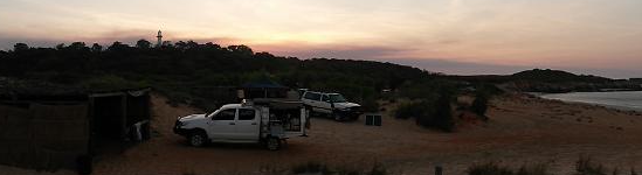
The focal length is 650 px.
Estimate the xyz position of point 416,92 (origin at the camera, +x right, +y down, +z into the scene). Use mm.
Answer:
(6861, 376, 46166)

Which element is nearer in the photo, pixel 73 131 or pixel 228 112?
pixel 73 131

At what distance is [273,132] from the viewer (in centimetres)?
2030

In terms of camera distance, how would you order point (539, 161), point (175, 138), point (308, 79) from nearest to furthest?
point (539, 161) < point (175, 138) < point (308, 79)

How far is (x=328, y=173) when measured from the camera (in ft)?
38.5

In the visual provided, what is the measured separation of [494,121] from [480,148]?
41.3ft

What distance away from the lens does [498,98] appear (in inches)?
2398

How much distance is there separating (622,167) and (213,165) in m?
11.0

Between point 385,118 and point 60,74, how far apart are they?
38.9 m

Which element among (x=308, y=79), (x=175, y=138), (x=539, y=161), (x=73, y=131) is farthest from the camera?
(x=308, y=79)

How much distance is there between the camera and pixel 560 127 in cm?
3332

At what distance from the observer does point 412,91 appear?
48042 millimetres

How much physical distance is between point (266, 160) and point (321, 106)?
13407mm

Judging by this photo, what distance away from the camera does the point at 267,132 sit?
66.7 feet

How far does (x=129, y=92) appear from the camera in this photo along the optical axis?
21319 millimetres

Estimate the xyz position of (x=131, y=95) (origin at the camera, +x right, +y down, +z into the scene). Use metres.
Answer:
(-6.25, 0.25, 21.38)

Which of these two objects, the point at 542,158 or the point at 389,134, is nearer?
the point at 542,158

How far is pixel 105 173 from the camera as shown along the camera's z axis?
52.4 feet

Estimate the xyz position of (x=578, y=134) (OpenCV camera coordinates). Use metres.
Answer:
(11.74, 2.16, 29.40)

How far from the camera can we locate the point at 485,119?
34.6 m

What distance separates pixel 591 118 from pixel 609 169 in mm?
28315

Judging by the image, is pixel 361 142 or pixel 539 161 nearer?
pixel 539 161

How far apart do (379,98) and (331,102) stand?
1352 centimetres
